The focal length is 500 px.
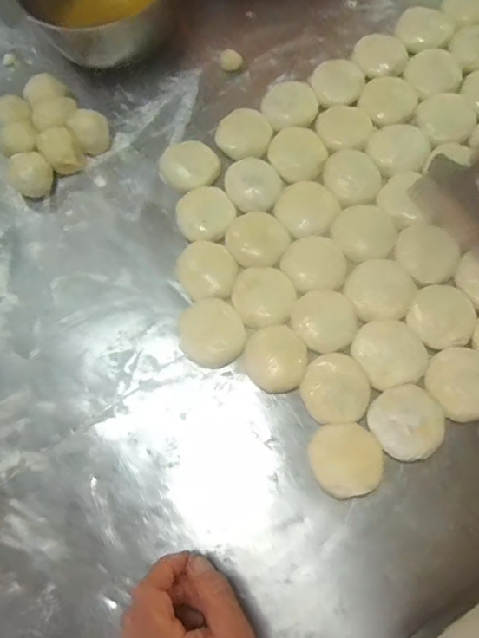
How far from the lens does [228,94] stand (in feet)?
1.815

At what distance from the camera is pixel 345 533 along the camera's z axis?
0.410 meters

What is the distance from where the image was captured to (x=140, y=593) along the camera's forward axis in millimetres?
358

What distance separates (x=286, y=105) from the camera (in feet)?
1.736

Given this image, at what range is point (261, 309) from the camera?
1.509 ft

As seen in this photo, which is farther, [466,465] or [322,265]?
[322,265]

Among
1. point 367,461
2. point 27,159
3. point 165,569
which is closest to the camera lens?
point 165,569

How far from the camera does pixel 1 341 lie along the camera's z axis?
0.475 metres

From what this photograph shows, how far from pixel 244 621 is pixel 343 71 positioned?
1.714 feet

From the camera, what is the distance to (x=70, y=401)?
18.09 inches

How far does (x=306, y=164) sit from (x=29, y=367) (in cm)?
33.4

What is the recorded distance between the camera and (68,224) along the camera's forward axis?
0.517m

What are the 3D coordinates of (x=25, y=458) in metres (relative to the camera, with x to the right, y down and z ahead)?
(-0.189, 0.124, 0.444)

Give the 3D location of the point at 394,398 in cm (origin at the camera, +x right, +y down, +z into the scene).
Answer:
(13.2, 6.8, 42.8)

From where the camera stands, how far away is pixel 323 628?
15.18 inches

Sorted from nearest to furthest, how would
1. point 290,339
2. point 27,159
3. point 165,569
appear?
point 165,569 < point 290,339 < point 27,159

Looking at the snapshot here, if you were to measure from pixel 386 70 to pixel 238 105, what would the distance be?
0.162 meters

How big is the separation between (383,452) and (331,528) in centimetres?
7.6

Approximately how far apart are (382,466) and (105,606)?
0.253 m

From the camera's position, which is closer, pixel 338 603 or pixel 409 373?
pixel 338 603

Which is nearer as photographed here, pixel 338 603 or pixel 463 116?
pixel 338 603

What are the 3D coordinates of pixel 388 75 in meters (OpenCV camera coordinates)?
(0.158, -0.258, 0.532)

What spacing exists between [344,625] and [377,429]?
15.1 cm
